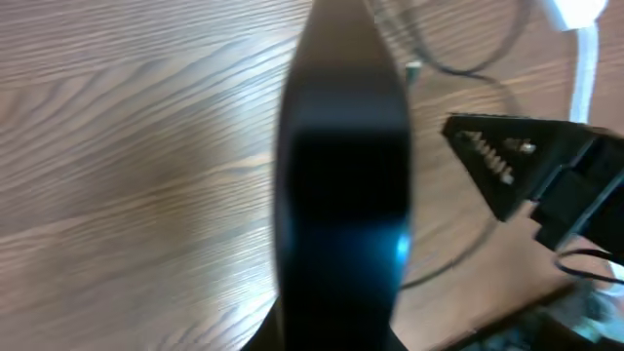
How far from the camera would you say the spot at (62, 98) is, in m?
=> That's 0.293 m.
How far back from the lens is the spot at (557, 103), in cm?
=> The camera is 46.9 cm from the spot at (557, 103).
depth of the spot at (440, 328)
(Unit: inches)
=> The spot at (440, 328) sits about 18.8 in away.
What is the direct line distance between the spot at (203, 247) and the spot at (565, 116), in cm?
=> Roughly 54.8 cm in a straight line.
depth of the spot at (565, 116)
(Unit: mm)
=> Roughly 477 mm from the viewpoint.
